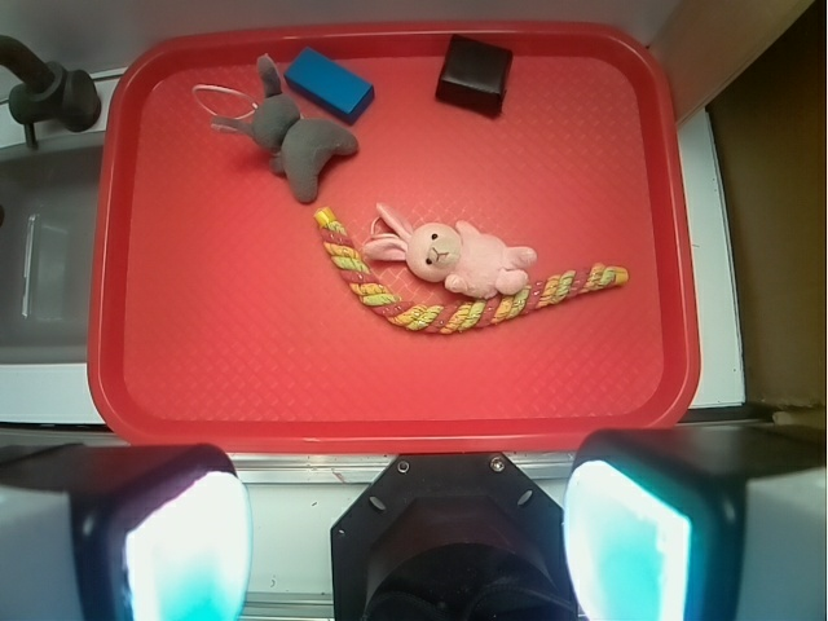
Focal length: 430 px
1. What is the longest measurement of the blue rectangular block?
6.8 cm
